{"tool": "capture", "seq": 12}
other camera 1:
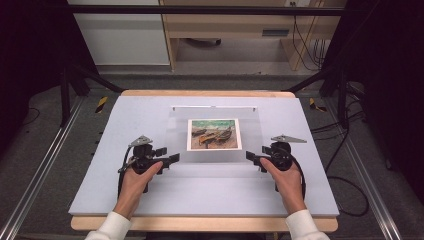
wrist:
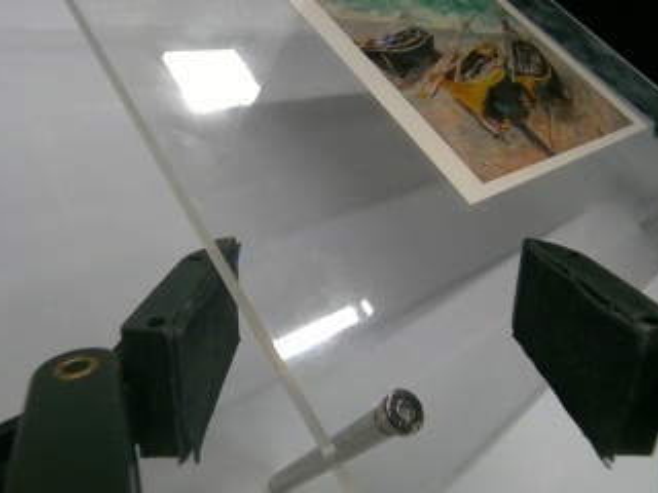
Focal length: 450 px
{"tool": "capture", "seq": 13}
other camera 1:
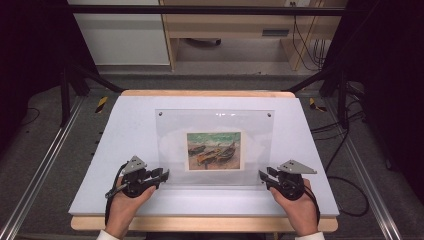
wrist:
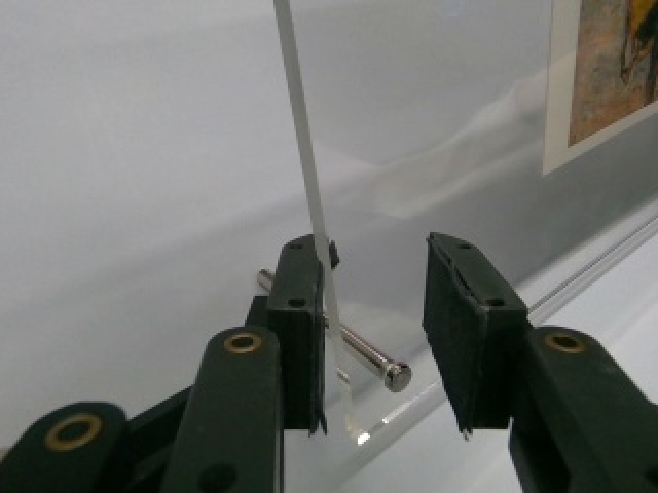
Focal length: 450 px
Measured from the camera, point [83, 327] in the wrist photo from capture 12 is 0.134 m away.
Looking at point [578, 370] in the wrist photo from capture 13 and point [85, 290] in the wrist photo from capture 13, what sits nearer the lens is point [578, 370] in the wrist photo from capture 13.
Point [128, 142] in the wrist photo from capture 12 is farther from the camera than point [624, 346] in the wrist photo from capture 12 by 0.115 m.
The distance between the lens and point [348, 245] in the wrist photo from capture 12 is 0.183 m.
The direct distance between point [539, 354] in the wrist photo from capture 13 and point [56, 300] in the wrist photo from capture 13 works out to 0.141 m.
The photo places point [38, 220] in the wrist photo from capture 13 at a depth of 0.158 m.
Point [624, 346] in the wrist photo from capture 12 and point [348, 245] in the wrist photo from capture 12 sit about 0.121 m from each other.
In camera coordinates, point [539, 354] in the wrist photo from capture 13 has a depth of 0.067 m.
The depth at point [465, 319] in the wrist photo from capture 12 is 0.184 m.
